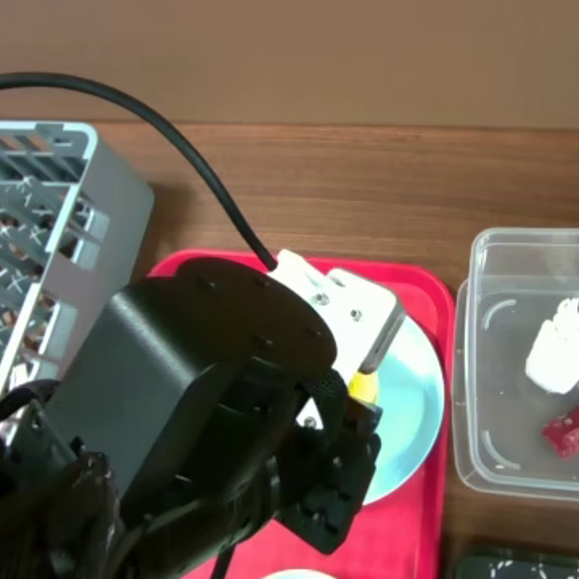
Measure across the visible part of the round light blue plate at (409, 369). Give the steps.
Physical size ≈ 13.3 cm
Edges: (401, 485), (417, 325)
Apparent size = √((417 - 401)² + (485 - 325)²) = 161 px
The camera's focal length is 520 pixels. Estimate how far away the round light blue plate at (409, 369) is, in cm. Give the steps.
Depth = focal length × physical size / apparent size = 520 × 13.3 / 161 = 43.0 cm
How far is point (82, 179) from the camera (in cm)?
45.9
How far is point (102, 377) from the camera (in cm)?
13.9
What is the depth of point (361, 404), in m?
0.261
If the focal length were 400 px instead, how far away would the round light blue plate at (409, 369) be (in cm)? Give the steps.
Depth = focal length × physical size / apparent size = 400 × 13.3 / 161 = 33.0 cm
